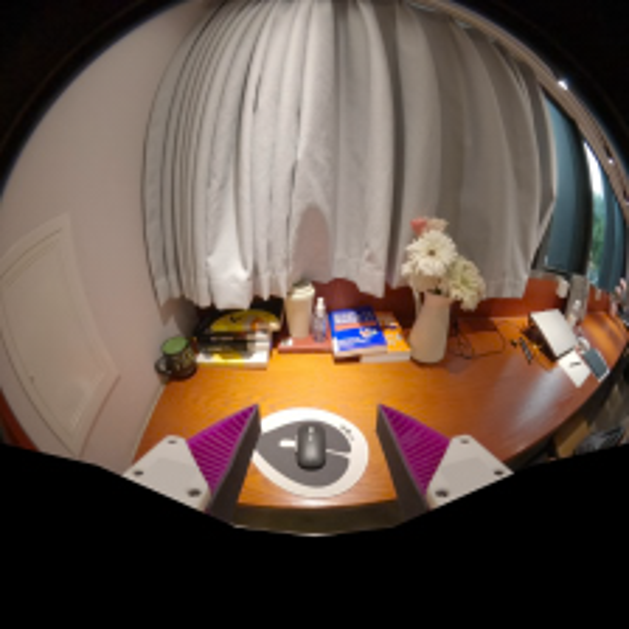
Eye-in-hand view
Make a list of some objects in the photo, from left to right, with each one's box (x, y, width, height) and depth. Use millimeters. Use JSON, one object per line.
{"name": "green mug", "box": [154, 337, 43, 42], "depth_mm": 571}
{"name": "yellow book", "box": [211, 309, 70, 25], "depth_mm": 715}
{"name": "round mouse pad", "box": [253, 407, 115, 90], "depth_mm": 438}
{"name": "beige cup", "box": [286, 281, 28, 56], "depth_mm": 664}
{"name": "black computer mouse", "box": [298, 424, 28, 45], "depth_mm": 445}
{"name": "clear spray bottle", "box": [312, 298, 17, 45], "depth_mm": 689}
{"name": "blue book", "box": [329, 306, 59, 51], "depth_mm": 716}
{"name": "yellow book", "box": [359, 312, 51, 50], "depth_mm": 682}
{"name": "white flower", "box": [402, 261, 36, 31], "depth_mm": 549}
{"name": "white flower", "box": [404, 230, 54, 48], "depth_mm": 500}
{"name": "white flower vase", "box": [410, 292, 42, 70], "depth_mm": 634}
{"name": "white flower", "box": [427, 219, 22, 14], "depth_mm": 509}
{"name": "white flower", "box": [444, 256, 42, 56], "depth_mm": 502}
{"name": "black cable", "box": [449, 317, 56, 42], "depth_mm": 708}

